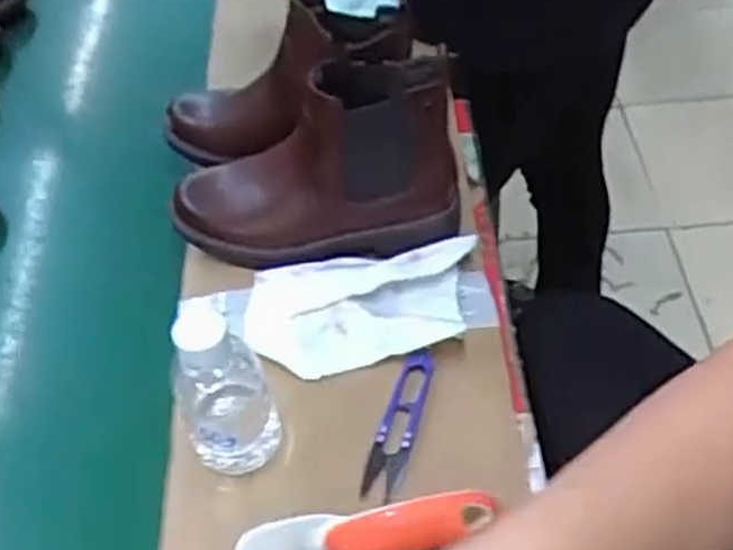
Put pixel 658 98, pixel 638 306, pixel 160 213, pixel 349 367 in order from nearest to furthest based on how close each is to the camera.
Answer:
pixel 349 367, pixel 160 213, pixel 638 306, pixel 658 98

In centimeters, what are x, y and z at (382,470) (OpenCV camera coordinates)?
(1.1, 13.3, 58.8)

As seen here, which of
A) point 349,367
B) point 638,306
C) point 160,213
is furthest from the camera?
point 638,306

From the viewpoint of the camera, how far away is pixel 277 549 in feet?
1.709

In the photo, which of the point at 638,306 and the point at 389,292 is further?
the point at 638,306

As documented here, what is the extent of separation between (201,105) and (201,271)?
15.4 centimetres

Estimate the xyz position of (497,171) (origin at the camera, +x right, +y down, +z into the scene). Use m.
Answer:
(0.164, -0.130, 1.094)

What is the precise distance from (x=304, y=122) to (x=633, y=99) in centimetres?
134.8

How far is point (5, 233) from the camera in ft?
2.763

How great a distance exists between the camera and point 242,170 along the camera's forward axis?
684 millimetres

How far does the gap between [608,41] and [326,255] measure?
0.443 m

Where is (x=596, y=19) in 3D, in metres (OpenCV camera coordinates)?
(0.234, -0.260, 0.893)

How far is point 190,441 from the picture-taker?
580 millimetres

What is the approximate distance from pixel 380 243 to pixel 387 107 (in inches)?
4.76

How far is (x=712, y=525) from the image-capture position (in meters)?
0.343

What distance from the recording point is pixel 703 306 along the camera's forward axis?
4.921 feet

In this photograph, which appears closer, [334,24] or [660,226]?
[334,24]

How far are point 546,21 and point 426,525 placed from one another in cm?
53.2

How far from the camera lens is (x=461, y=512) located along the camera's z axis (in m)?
0.549

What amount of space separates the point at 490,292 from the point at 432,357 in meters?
0.086

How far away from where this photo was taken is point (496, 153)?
3.432 ft

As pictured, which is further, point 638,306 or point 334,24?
point 638,306

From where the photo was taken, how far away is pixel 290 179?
659 millimetres
